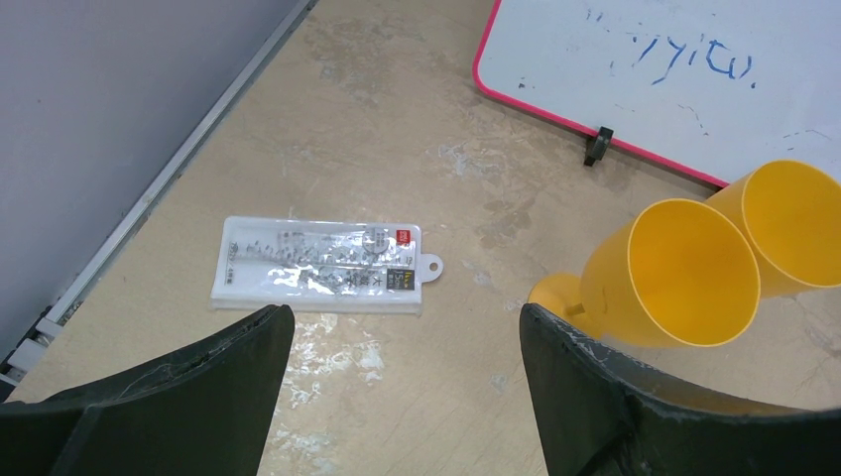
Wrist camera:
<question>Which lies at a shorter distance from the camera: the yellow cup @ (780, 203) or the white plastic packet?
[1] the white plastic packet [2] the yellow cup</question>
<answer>[2] the yellow cup</answer>
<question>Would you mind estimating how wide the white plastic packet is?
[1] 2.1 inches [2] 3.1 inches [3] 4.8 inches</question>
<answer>[2] 3.1 inches</answer>
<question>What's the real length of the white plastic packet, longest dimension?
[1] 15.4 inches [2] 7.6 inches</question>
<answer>[2] 7.6 inches</answer>
